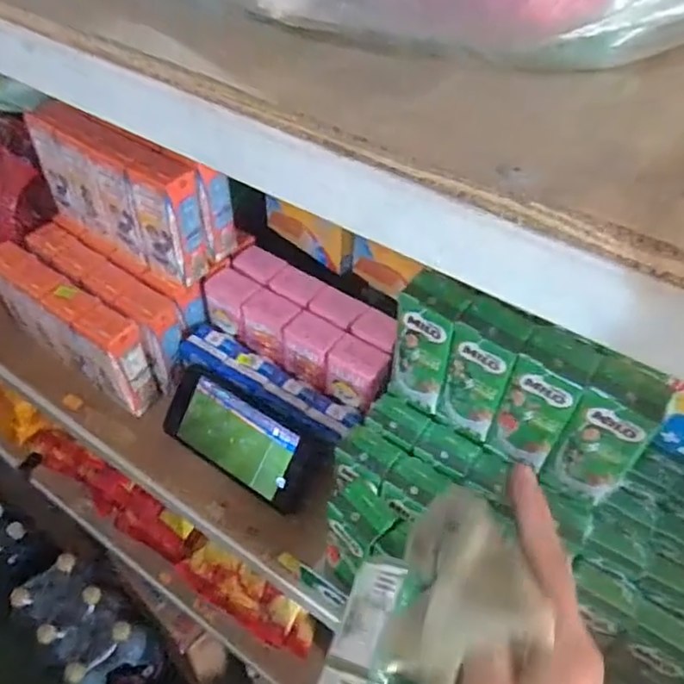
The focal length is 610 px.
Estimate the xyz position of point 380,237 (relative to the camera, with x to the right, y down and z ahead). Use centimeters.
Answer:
(1.4, -3.8, 22.3)

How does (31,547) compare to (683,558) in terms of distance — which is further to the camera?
(31,547)

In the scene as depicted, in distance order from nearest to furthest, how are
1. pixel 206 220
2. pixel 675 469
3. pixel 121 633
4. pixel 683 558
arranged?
pixel 683 558
pixel 675 469
pixel 206 220
pixel 121 633

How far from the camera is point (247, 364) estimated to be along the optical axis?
60.9 cm

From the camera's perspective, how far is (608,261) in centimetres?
17.9

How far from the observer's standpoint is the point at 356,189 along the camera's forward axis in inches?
8.58

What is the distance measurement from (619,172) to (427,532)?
177mm

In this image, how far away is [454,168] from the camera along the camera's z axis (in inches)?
7.72

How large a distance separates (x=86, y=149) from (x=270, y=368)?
27.0 centimetres

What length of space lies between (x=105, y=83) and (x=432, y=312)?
0.255 metres

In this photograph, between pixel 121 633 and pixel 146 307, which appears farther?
pixel 121 633

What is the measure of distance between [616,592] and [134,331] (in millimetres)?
470

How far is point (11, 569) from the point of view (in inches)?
53.06

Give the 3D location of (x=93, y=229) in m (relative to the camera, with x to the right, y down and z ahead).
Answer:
(-0.265, -0.120, 0.650)

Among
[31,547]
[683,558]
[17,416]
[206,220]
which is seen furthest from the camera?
[31,547]

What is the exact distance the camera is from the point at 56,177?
0.643 meters

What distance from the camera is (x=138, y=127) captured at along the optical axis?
0.272 m

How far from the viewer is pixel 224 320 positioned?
639 mm

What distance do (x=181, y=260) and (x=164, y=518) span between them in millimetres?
456

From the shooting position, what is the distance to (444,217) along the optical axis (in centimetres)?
20.5

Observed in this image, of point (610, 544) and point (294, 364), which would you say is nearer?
point (610, 544)

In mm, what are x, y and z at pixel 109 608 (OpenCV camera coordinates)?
(-429, 493, 1126)

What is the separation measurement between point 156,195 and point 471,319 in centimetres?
30.6
